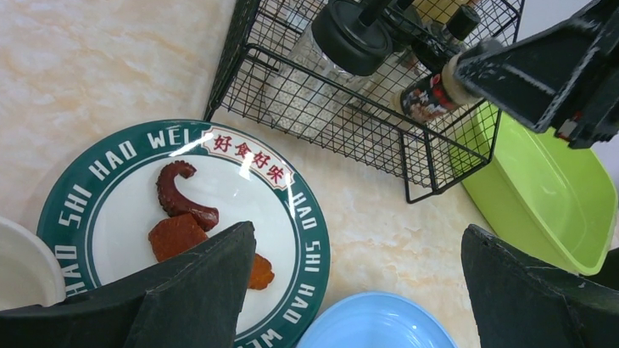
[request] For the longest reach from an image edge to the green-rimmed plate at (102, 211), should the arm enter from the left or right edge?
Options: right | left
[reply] right
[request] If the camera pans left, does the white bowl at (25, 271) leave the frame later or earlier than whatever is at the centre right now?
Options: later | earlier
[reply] later
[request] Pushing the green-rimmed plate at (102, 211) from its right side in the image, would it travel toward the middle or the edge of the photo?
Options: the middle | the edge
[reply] the edge
